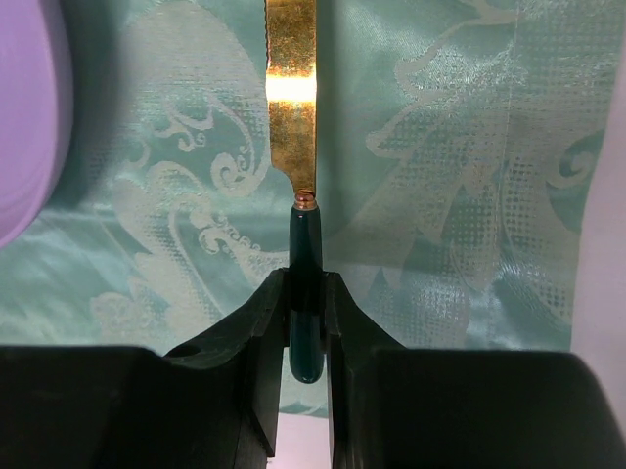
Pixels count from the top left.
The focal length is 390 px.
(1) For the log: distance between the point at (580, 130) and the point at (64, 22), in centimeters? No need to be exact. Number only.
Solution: 18
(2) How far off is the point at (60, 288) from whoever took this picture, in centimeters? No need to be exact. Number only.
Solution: 20
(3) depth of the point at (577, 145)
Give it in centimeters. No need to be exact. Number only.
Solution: 12
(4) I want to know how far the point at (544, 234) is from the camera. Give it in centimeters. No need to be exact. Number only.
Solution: 14
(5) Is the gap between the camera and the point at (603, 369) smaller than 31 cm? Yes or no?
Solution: Yes
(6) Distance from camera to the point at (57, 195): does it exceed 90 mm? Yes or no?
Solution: Yes
